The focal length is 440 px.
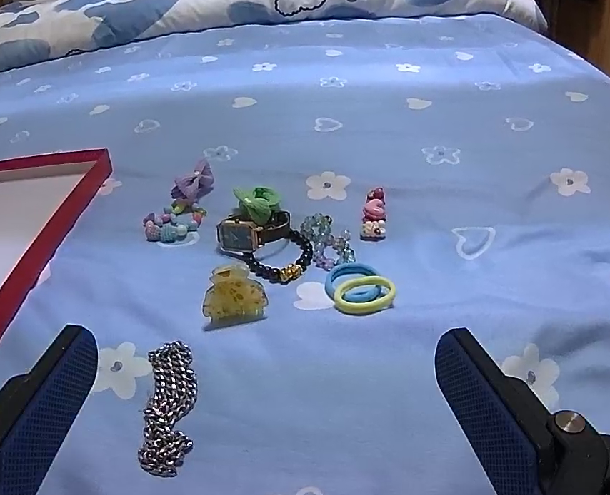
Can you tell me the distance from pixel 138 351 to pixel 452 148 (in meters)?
0.37

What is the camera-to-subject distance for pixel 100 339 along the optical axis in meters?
0.27

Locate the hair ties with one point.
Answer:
(361, 285)

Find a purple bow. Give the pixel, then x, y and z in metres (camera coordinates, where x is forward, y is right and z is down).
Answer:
[195,180], at (0.403, -0.103, -0.062)

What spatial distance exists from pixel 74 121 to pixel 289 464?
620mm

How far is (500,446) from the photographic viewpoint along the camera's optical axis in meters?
0.08

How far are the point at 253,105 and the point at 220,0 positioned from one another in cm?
59.5

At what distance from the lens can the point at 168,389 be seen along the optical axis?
0.24 m

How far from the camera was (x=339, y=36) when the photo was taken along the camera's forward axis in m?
0.86

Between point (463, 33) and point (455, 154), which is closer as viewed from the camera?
point (455, 154)

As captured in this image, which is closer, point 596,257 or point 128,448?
point 128,448

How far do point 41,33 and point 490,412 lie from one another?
1333mm

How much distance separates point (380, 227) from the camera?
0.35 m

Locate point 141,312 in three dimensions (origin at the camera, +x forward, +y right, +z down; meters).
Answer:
(0.291, -0.113, 0.047)

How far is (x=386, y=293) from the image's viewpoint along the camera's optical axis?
292 mm

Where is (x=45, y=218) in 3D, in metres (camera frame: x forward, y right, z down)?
(0.400, -0.268, -0.026)

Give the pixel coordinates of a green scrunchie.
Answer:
(254, 202)

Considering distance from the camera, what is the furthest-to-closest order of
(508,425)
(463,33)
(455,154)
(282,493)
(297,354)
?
1. (463,33)
2. (455,154)
3. (297,354)
4. (282,493)
5. (508,425)

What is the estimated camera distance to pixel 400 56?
0.73 metres

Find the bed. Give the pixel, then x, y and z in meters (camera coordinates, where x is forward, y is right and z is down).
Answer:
[576,146], at (0.434, 0.319, -0.108)

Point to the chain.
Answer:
(170, 408)

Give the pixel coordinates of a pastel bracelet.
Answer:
(170,225)

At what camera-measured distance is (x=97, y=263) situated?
340mm
